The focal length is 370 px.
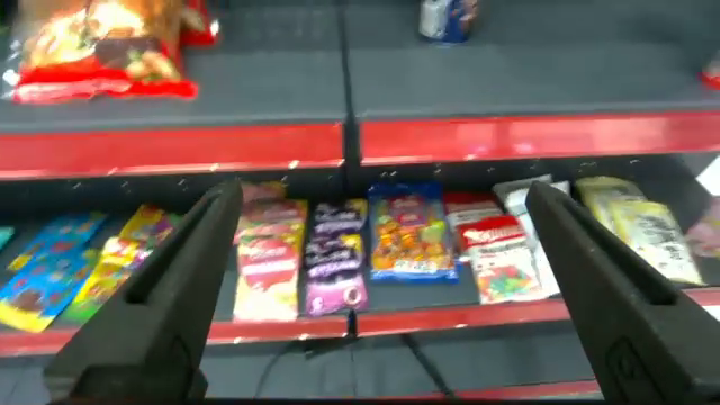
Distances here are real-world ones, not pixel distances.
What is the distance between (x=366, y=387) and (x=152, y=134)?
0.827 m

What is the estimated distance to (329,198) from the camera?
80.7 cm

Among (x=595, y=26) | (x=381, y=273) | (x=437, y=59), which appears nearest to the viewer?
(x=437, y=59)

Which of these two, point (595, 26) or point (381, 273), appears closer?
point (595, 26)

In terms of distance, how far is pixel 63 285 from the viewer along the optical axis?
69.7 centimetres

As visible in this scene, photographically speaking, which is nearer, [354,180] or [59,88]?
[59,88]

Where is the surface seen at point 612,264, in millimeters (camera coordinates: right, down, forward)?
(61, 13, 89)

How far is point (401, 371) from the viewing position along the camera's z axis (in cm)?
96.8

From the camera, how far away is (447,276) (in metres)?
0.666

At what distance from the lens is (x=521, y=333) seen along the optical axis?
1030 millimetres

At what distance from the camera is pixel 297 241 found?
2.318 ft

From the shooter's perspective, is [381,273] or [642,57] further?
[381,273]

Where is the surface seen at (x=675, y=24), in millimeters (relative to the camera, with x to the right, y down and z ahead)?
(426, -253, 495)

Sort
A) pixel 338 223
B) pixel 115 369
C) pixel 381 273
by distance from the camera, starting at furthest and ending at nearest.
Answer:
pixel 338 223
pixel 381 273
pixel 115 369

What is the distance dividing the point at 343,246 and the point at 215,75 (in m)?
0.406

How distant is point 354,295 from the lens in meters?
0.650

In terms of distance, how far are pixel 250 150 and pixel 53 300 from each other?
61.7cm

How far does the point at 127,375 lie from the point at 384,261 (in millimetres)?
622

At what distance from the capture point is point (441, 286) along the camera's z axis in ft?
2.213

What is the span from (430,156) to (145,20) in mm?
307

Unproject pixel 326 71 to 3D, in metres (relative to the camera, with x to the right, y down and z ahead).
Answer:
(-0.037, -0.154, 0.405)

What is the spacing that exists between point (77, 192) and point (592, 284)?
98.6cm

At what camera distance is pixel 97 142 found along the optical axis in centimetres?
34.2
